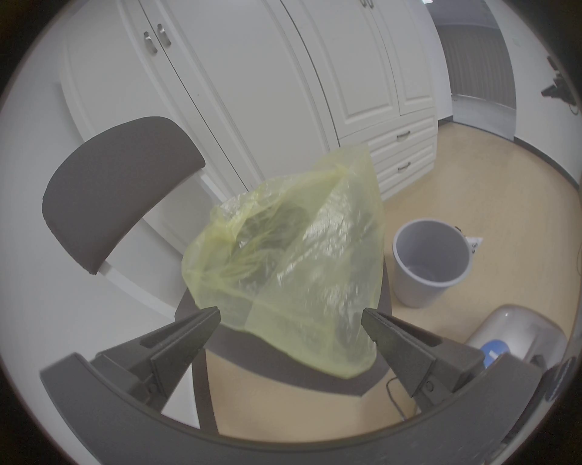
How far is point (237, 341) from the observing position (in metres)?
0.17

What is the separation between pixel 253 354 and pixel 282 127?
1.933 ft

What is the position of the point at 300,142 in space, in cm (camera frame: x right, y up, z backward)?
(3.5, 32.6, -51.6)

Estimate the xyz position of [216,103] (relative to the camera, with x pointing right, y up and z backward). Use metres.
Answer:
(-0.222, 0.391, -0.359)

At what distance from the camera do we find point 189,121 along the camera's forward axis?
0.36 metres

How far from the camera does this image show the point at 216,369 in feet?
1.72

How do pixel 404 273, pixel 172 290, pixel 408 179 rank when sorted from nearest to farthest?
1. pixel 404 273
2. pixel 172 290
3. pixel 408 179

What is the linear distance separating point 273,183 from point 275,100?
1.038ft

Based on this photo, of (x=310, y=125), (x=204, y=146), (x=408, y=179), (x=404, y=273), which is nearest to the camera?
(x=404, y=273)

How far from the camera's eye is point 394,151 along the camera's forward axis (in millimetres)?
657

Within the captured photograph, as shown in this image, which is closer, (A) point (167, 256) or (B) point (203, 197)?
(B) point (203, 197)

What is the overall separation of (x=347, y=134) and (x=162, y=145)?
62.0 cm

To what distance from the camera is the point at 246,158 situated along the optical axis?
0.49 meters

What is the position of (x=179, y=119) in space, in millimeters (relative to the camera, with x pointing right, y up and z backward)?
(-336, 345, -345)

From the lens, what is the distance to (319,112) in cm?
46.9

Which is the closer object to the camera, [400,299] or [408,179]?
[400,299]

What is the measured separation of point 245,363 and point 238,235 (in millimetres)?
217

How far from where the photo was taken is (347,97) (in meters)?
0.46

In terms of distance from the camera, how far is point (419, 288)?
31.7cm

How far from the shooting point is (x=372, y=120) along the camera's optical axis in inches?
21.03

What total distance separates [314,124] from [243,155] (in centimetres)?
27.7

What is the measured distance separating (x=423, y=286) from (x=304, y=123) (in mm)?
606

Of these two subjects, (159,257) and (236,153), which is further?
(159,257)
